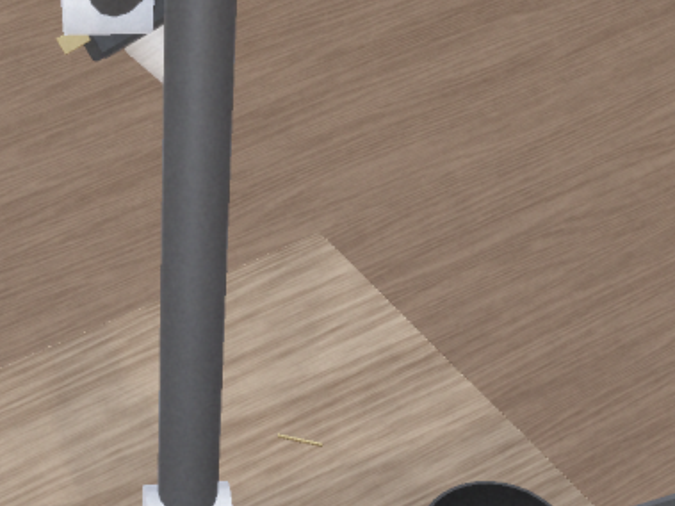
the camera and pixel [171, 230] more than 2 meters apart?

No.

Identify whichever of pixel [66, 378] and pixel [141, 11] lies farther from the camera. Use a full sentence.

Looking at pixel [66, 378] and pixel [141, 11], the one further back is pixel [66, 378].

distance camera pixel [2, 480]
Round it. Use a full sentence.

Pixel [2, 480] has a depth from the camera of 1.5 meters.

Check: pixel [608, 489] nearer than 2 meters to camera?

No.

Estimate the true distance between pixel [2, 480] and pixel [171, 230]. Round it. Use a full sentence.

Taking depth into account, pixel [2, 480] and pixel [171, 230] are 0.4 meters apart.

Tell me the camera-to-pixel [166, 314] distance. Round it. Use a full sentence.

The estimated depth of pixel [166, 314] from the camera is 1.3 meters.

